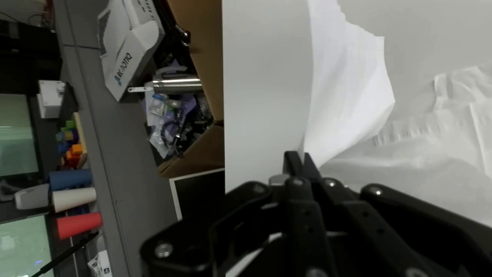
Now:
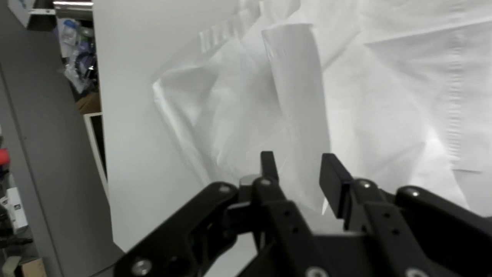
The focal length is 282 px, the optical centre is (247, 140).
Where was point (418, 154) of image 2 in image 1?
out of view
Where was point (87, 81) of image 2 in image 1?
[172, 148]
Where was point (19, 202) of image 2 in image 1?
[108, 265]
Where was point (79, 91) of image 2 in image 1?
[162, 157]
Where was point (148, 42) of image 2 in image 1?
[300, 130]
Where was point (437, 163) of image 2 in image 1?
out of view
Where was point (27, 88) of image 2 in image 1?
[119, 155]
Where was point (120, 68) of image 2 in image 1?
[258, 150]
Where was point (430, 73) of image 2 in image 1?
out of view
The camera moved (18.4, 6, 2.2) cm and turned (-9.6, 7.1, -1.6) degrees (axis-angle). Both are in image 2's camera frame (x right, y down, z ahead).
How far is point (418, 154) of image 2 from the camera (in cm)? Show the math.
In image 1: out of view, so can't triangulate
Estimated depth ≈ 22.7 cm
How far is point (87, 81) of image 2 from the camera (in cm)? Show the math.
In image 1: (172, 148)
Lens distortion: small
With the camera's turn undone = (172, 148) rotated by (9.6, -7.1, 1.6) degrees = (133, 97)
Disparity in x = 133 − 87 = 46 px
Pixels from centre = 133 − 247 = -114 px
Depth = (focal length × move right − pixels from centre × move ahead) ÷ disparity = (282 × 18.4 − (-114) × 2.2) ÷ 46 = (5188.8 − (-250.8)) ÷ 46 = 5439.6 ÷ 46 = 118.3 cm
